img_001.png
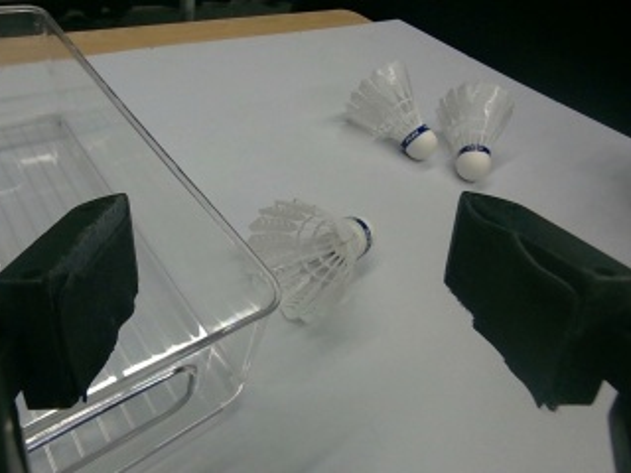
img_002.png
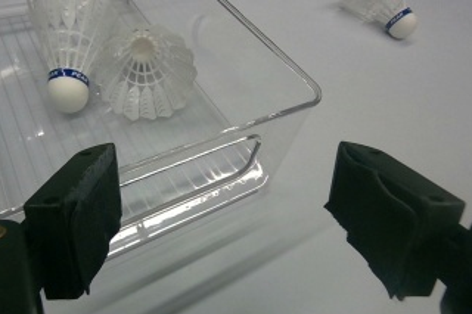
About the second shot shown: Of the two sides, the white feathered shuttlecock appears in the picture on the left.
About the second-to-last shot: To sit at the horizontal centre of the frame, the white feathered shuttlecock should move left.
